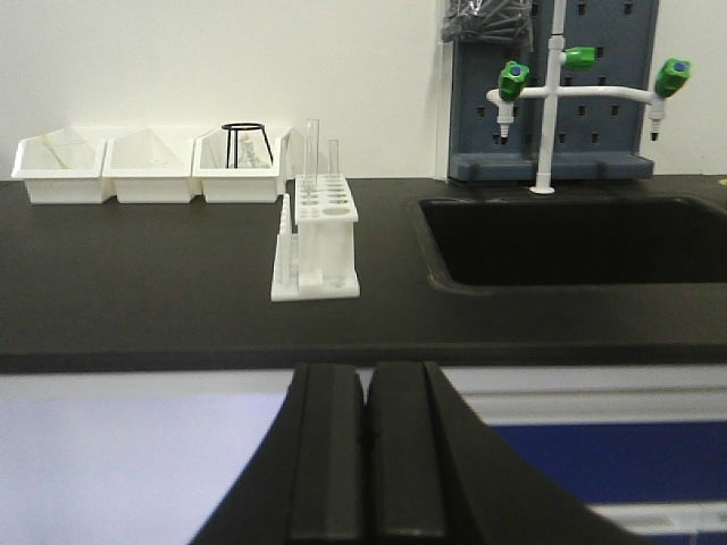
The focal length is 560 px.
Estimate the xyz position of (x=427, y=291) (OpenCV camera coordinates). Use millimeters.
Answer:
(75, 42, 660)

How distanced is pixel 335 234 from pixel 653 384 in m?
0.364

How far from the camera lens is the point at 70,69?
1.172 meters

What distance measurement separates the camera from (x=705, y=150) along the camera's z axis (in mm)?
1258

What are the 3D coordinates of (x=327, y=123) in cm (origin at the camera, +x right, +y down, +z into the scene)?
(-7.7, -28.6, 121.1)

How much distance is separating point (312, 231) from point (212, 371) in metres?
0.184

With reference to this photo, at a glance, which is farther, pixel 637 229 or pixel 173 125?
pixel 173 125

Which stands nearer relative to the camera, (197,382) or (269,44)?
(197,382)

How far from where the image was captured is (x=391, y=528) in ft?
0.253

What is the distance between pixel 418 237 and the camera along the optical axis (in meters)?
0.839

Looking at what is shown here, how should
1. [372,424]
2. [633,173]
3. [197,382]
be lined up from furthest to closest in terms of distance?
[633,173], [197,382], [372,424]

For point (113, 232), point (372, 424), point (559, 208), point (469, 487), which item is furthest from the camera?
point (559, 208)

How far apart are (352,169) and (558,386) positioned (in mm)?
781

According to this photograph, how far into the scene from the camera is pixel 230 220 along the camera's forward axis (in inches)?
36.71

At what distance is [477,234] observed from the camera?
3.465ft

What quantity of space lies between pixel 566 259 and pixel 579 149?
281mm

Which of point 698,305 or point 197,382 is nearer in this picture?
point 197,382

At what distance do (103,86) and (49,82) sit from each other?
112 millimetres

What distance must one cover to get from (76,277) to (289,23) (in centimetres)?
69.5

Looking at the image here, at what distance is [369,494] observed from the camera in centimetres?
8.3

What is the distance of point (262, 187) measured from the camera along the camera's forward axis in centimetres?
103.4

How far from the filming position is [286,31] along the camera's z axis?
1.149 metres

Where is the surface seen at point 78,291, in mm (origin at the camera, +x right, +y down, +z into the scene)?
(-333, 41, 665)
